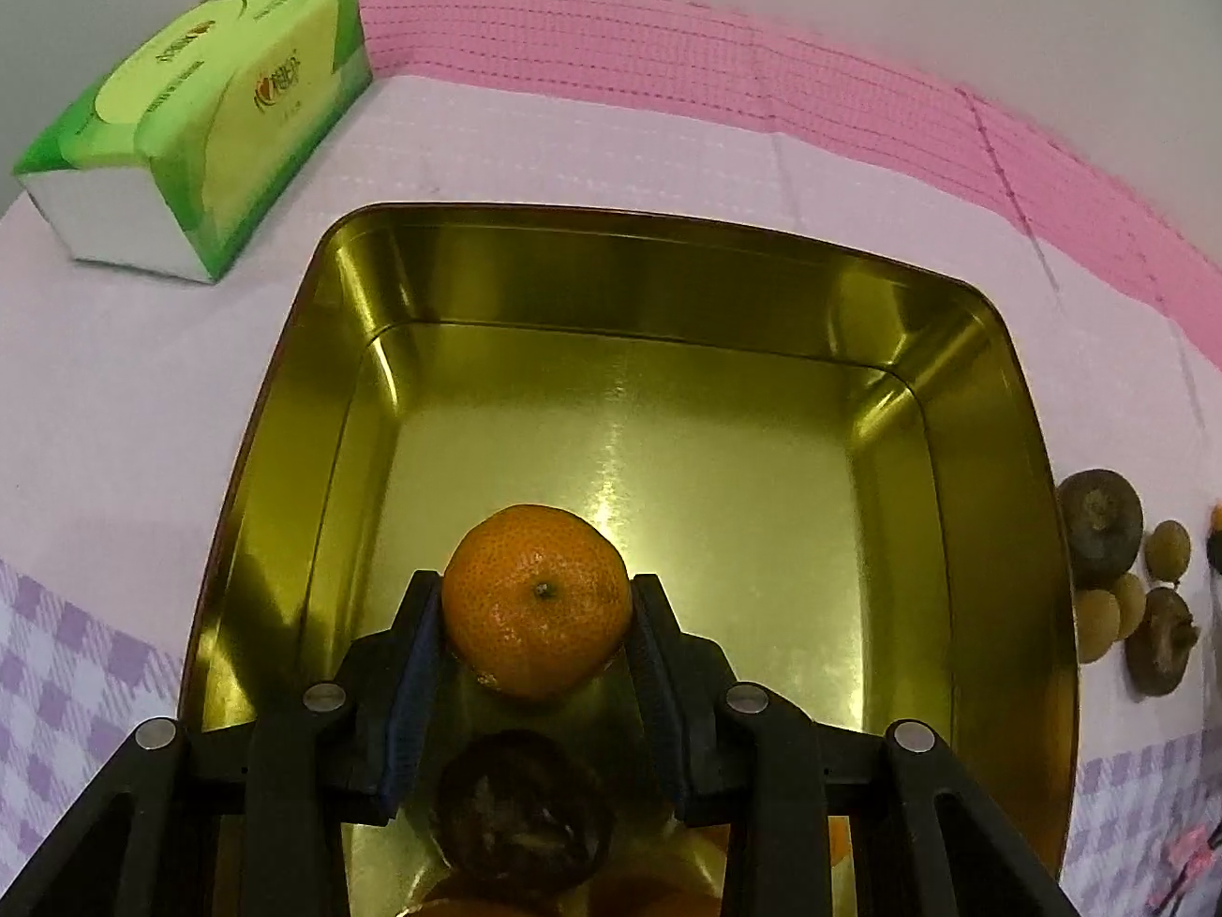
Question: Suppose someone rolled the orange seen at 532,583 directly at the green tissue pack. Would it head toward the right or left of the photo?
a: right
b: left
Answer: b

Question: Which is nearer to bumping into the top border of the picture: the green tissue pack or the orange seen at 532,583?
a: the green tissue pack
b: the orange
Answer: a

Question: If a box is put right beside the green tissue pack on its left-hand side in the picture, is it horizontally closer to the orange seen at 532,583 than the green tissue pack is?
a: no
b: yes
Answer: a

